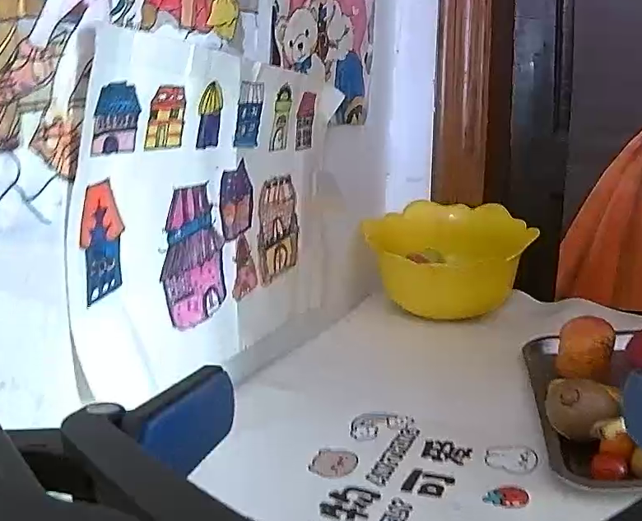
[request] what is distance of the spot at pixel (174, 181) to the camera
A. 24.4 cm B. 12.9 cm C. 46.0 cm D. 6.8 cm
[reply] C. 46.0 cm
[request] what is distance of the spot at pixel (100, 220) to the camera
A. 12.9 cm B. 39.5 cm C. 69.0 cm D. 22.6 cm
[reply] B. 39.5 cm
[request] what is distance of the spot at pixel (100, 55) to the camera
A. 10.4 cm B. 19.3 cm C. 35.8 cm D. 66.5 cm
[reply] C. 35.8 cm
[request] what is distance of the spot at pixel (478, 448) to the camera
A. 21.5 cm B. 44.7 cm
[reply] B. 44.7 cm
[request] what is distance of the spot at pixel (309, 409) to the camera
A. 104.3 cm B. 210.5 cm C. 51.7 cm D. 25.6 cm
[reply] C. 51.7 cm
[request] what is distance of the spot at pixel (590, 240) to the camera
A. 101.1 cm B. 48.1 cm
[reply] A. 101.1 cm
